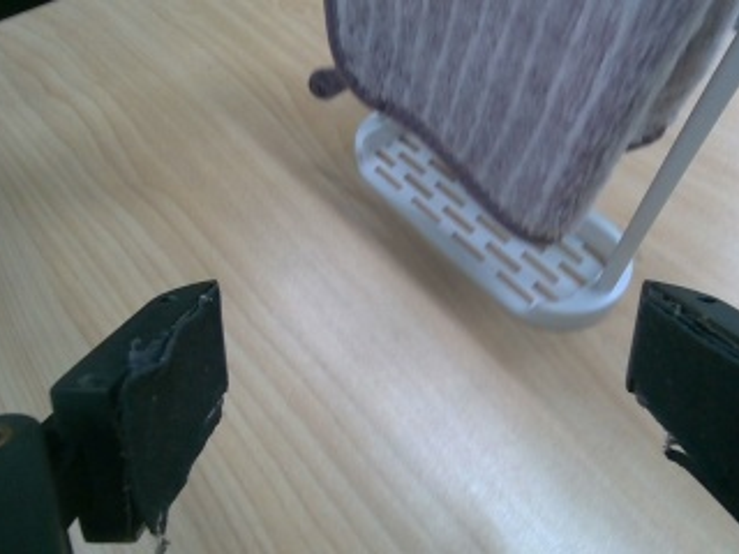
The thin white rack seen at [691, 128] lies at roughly 146 mm from the camera.
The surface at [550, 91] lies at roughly 154 mm from the camera.
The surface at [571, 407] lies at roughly 205 mm from the camera.
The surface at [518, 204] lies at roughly 180 mm from the camera.
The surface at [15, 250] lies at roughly 276 mm from the camera.
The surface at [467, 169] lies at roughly 196 mm from the camera.
